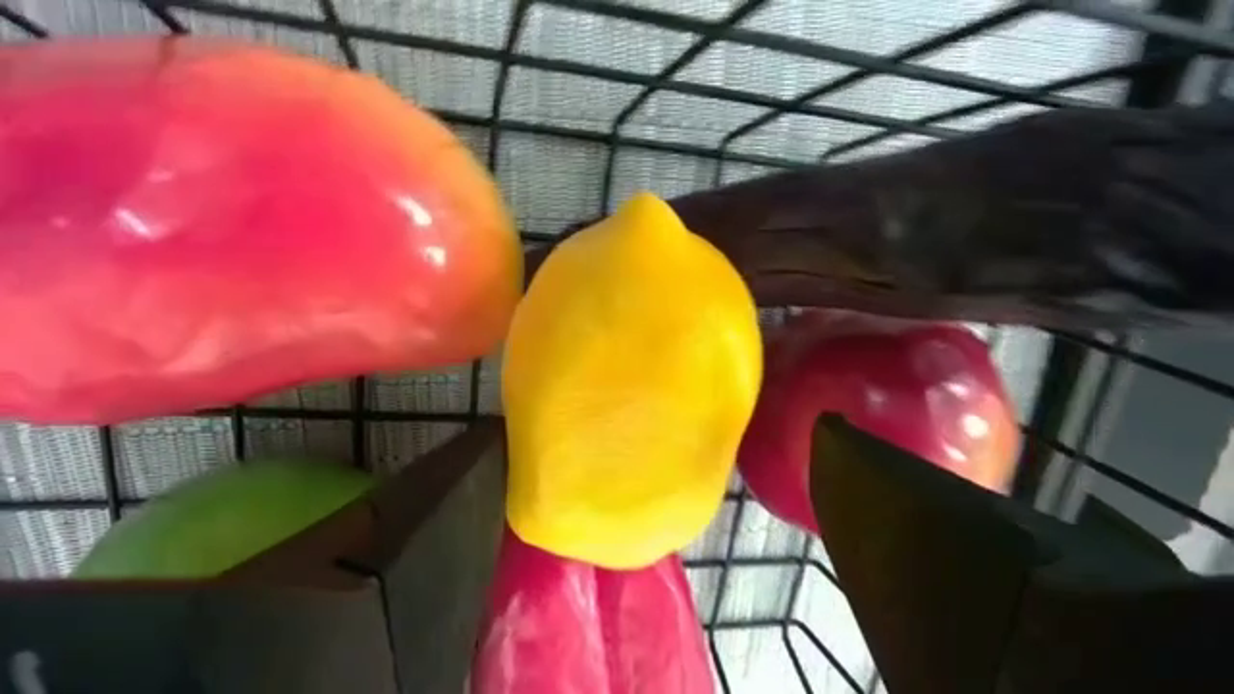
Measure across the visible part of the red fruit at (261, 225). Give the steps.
Real size: about 5.3 cm
Edge pixels: (261, 49), (261, 392)
Size in the image = 392 - 49 = 343 px
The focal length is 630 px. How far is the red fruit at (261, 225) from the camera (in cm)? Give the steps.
Depth = focal length * real size / size in the image = 630 * 5.3 / 343 = 9.7 cm
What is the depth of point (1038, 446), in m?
0.210
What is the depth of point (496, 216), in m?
0.115
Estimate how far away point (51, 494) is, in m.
0.147
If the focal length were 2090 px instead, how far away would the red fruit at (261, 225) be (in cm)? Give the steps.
Depth = focal length * real size / size in the image = 2090 * 5.3 / 343 = 32.3 cm
